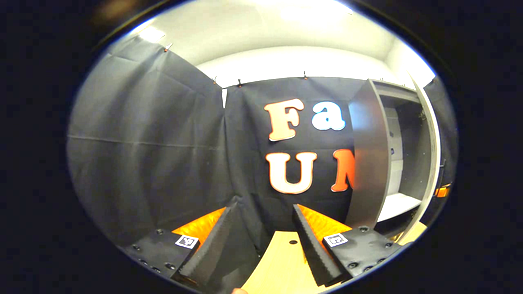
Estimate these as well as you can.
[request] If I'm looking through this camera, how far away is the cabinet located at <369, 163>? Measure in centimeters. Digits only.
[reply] 43
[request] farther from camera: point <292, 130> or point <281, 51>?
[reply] point <281, 51>
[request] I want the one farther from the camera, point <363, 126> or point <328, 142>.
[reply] point <328, 142>
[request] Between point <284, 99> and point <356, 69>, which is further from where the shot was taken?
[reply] point <356, 69>
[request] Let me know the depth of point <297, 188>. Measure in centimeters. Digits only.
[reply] 84
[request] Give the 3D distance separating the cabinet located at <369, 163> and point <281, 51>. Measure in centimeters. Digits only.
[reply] 208
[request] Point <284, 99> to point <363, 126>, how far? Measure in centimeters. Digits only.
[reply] 62
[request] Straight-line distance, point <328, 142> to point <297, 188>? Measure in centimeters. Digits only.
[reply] 41
